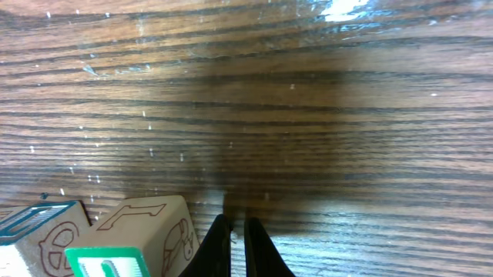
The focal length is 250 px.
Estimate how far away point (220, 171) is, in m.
0.095
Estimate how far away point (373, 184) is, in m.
0.085
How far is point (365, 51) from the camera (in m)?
0.074
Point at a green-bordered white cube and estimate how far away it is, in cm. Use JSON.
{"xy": [139, 243], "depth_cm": 7.5}
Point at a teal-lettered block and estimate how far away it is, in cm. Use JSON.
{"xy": [41, 226], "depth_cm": 9.6}
